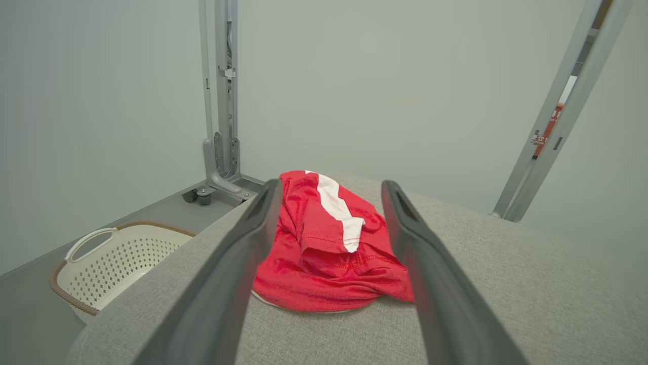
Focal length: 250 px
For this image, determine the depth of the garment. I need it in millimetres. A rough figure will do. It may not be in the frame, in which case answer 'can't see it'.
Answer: 262 millimeters
